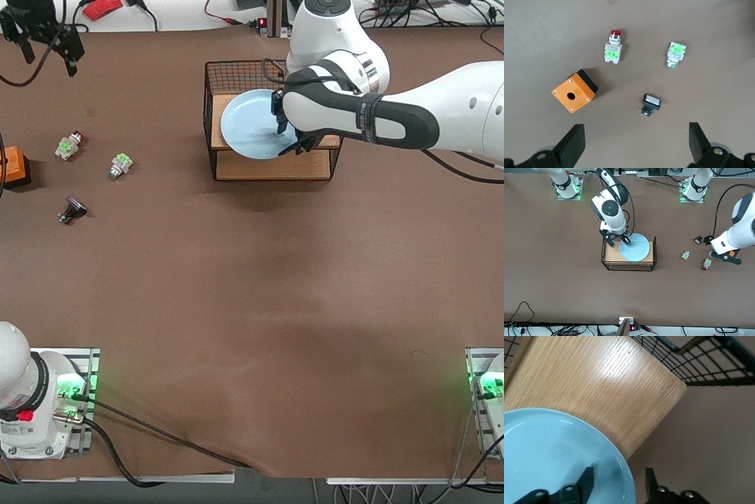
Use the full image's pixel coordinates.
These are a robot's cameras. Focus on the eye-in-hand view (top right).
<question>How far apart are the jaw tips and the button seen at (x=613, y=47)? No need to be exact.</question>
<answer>approx. 12 in</answer>
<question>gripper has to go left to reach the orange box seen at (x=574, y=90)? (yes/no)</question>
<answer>yes</answer>
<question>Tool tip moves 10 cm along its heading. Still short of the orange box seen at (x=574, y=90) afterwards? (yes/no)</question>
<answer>yes</answer>
